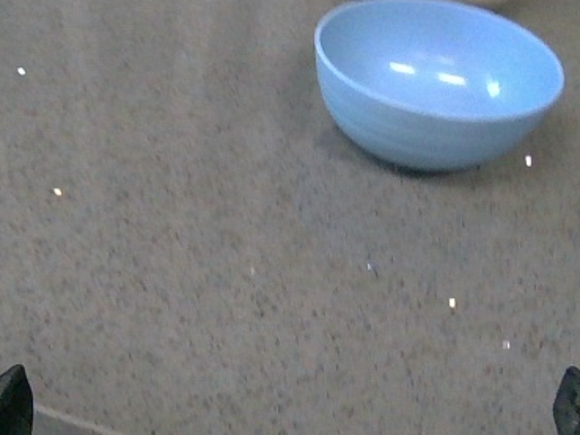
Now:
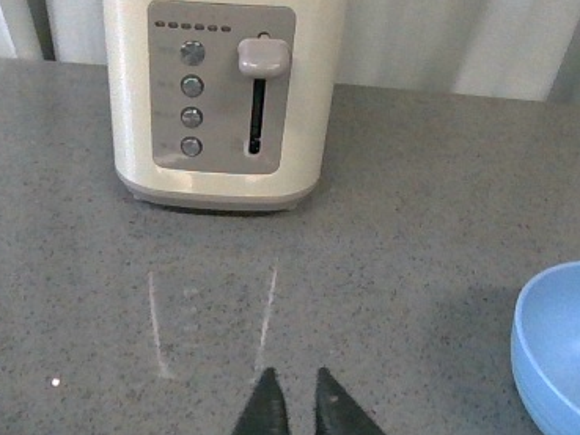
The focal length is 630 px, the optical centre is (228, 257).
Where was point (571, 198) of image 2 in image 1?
out of view
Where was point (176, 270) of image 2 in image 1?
hidden
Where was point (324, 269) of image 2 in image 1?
hidden
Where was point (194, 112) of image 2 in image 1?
out of view
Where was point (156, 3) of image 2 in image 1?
out of view
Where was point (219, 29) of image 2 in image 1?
out of view
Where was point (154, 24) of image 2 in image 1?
out of view
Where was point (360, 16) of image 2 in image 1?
out of view
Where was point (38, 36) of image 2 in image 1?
out of view
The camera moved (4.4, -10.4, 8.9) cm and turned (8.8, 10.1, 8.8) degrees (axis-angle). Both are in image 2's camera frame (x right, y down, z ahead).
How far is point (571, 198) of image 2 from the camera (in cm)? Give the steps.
Same point in image 1: out of view, so can't triangulate
Estimated depth ≈ 53.8 cm
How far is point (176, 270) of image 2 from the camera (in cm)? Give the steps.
Same point in image 1: hidden, so can't triangulate
Estimated depth ≈ 43.9 cm
